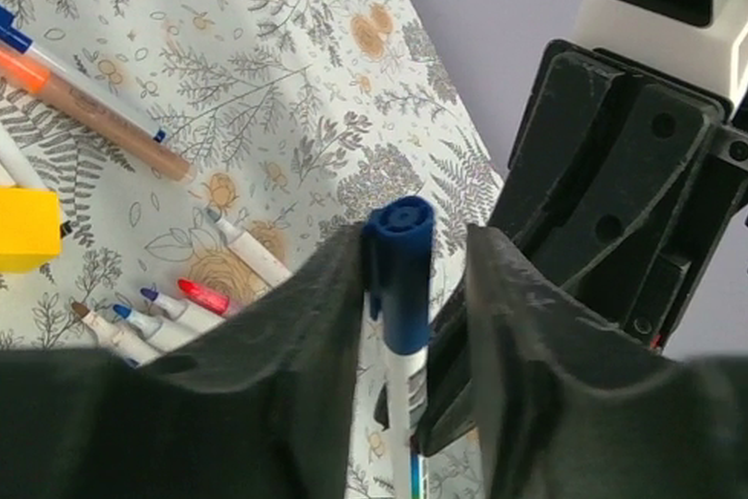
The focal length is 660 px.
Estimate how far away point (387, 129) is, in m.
0.517
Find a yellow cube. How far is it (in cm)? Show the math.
Location: (8, 216)
Opposite edges: (7, 189), (7, 271)
Apparent span = 271 - 189 = 82 px
Actual span ≈ 3.1 cm
Depth = focal length · actual span / apparent span = 660 · 3.1 / 82 = 25.0 cm
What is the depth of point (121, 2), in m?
0.346
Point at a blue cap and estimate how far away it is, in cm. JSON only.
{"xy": [400, 224], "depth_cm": 13.2}
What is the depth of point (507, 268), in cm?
11.1
